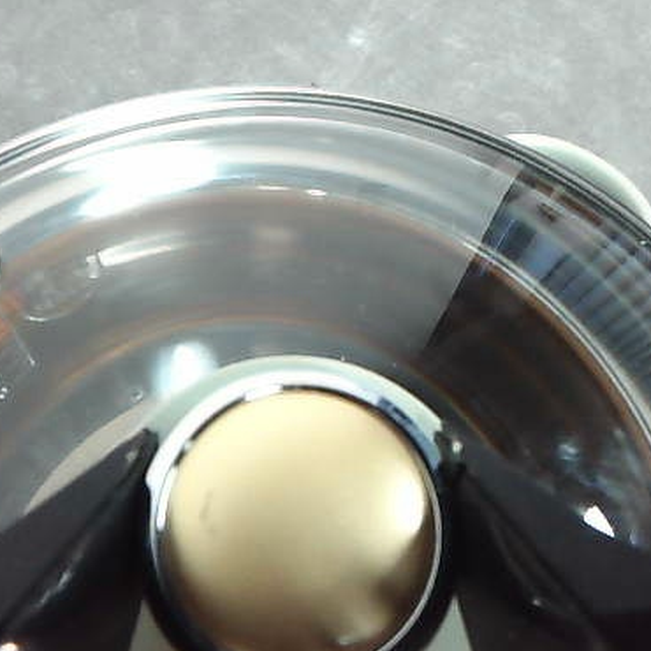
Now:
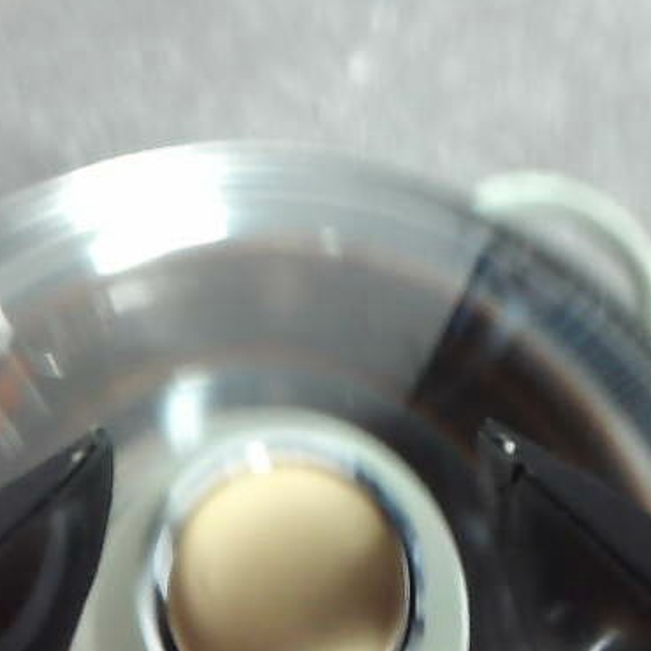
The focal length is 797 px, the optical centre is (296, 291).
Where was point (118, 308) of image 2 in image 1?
[112, 254]
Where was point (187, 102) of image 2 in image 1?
[185, 74]
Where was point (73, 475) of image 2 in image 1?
on the gripper
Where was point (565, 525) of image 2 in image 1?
on the gripper
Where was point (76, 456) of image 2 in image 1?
on the gripper
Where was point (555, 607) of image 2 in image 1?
on the gripper
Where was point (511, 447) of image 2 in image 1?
on the gripper
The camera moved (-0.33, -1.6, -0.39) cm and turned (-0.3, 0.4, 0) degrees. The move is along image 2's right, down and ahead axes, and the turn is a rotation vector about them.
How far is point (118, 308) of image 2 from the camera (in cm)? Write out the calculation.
In image 1: (112, 254)
Lens distortion: small
Without the rotation = (112, 254) rotated by (0.3, -0.4, 0) degrees = (106, 250)
Disparity in y = 250 - 308 = -58 px
Pixels from centre = 250 - 291 = -41 px
Depth = (focal length × move down - pixels from centre × move ahead) / disparity = (797 × (-1.6) - (-41) × (-0.39)) / (-58) = (-1275.2 - 15.99) / (-58) = -1291.19 / (-58) = 22.3 cm
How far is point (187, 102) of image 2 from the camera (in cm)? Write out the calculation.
In image 1: (185, 74)
Lens distortion: small
Without the rotation = (185, 74) rotated by (0.3, -0.4, 0) degrees = (179, 69)
Disparity in y = 69 - 102 = -33 px
Pixels from centre = 69 - 291 = -222 px
Depth = (focal length × move down - pixels from centre × move ahead) / disparity = (797 × (-1.6) - (-222) × (-0.39)) / (-33) = (-1275.2 - 86.58) / (-33) = -1361.78 / (-33) = 41.3 cm
